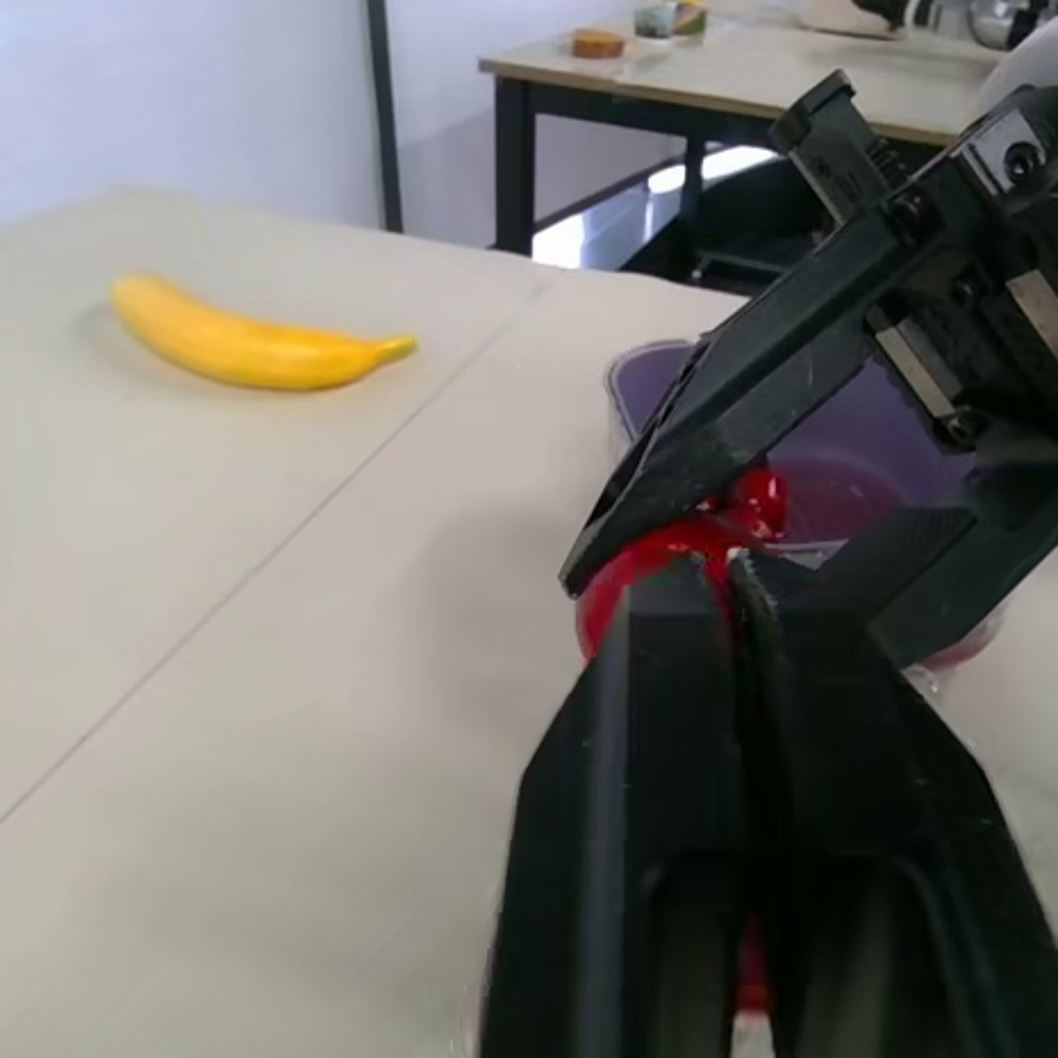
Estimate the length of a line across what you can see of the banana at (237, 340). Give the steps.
Physical span ≈ 14.9 cm
Edge pixels: (117, 312), (370, 372)
Apparent span = √((370 - 117)² + (372 - 312)²) = 260 px
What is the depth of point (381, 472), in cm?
42.4
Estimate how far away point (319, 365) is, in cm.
47.3
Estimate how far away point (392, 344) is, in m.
0.506
